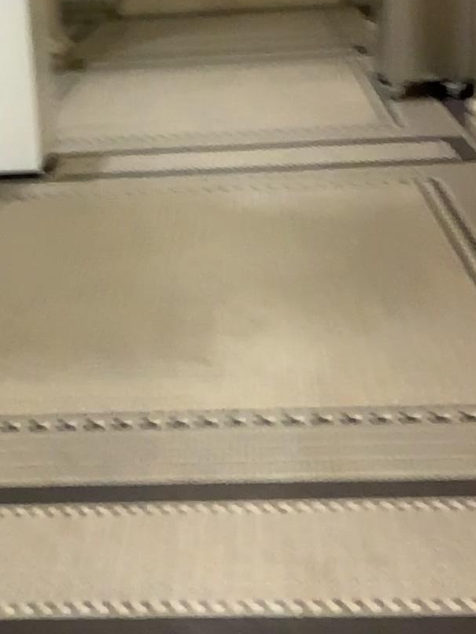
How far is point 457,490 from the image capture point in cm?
315

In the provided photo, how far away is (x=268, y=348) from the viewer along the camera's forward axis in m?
4.09

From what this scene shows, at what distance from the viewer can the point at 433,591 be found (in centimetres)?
271

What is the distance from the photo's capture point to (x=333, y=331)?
4211mm

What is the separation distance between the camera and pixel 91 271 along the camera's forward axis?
190 inches

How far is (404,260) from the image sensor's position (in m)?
4.84

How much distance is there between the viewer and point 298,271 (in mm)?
4750

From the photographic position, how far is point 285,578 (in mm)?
2781
